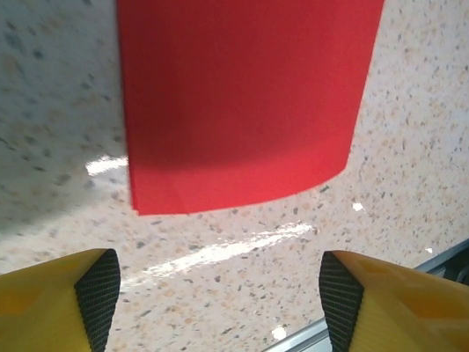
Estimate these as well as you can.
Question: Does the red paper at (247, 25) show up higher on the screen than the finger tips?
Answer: Yes.

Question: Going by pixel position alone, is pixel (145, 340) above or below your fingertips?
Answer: Below.

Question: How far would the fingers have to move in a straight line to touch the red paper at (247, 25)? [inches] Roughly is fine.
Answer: Approximately 3 inches.

